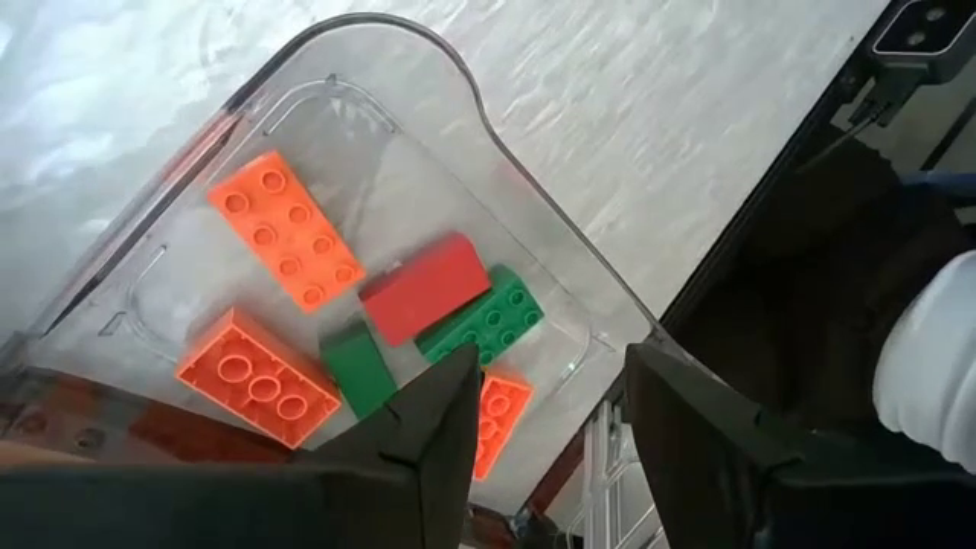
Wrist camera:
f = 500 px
**Question:** Which way must the long orange block at 266,205 move to reach the long red block at 443,279, left or right?
**Answer:** right

**Question:** Should the chunky green plastic brick at 493,321 go down or up in the frame in order to reach the long orange block at 266,205?
**Answer:** up

**Question:** Would a person carrying the long orange block at 266,205 over to the chunky green plastic brick at 493,321 have to move it toward the right or the left side of the photo?
**Answer:** right

**Question:** would moving the gripper left put more distance between it and the green block at 351,356?
**Answer:** nope

**Question:** To reach the long orange block at 266,205 in this image, which way should the green block at 351,356 go vertically?
**Answer:** up

